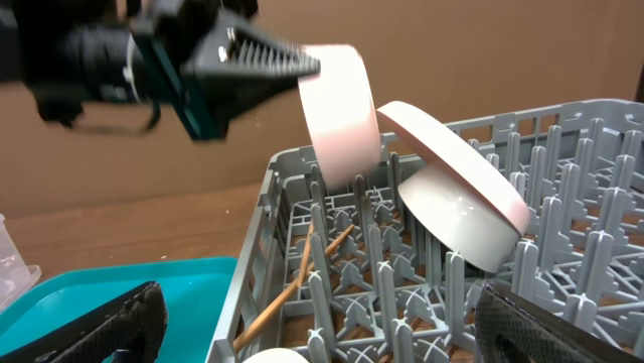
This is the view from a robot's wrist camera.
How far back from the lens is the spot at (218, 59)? 20 centimetres
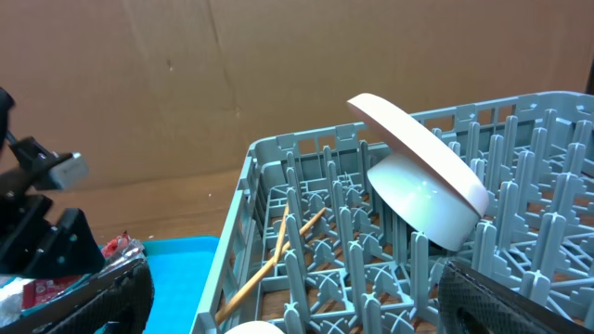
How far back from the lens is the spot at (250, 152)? 44 centimetres
